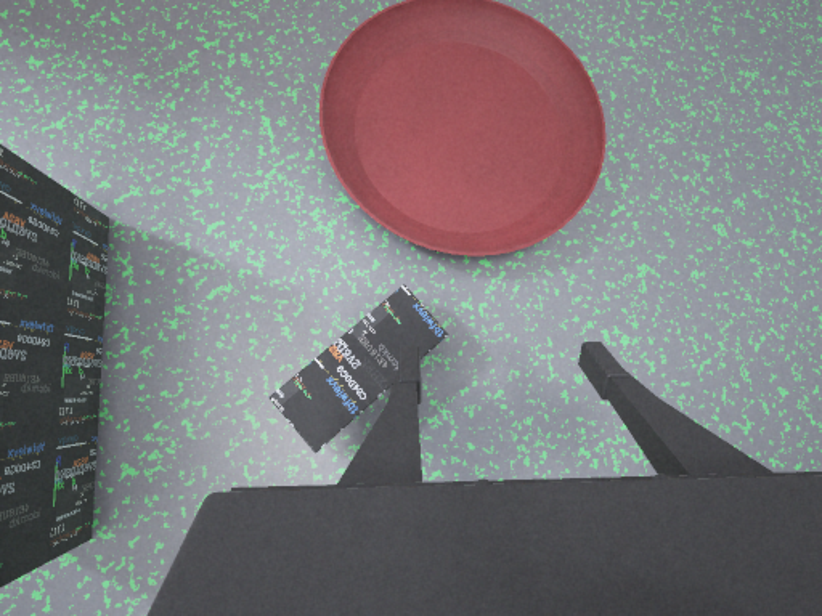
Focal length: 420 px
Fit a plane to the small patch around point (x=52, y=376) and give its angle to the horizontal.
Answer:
approx. 90°
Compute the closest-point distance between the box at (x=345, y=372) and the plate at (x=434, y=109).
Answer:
approx. 27 millimeters
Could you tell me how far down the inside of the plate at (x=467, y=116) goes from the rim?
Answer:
approx. 17 millimeters
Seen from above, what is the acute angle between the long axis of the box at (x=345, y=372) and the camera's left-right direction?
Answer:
approx. 42°
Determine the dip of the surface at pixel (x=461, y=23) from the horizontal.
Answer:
approx. 36°
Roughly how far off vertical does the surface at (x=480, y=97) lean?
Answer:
approx. 90°
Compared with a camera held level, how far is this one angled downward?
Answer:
approx. 77°
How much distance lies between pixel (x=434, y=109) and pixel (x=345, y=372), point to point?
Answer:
approx. 188 millimeters
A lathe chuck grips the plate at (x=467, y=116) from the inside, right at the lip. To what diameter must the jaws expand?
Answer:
approx. 182 millimeters
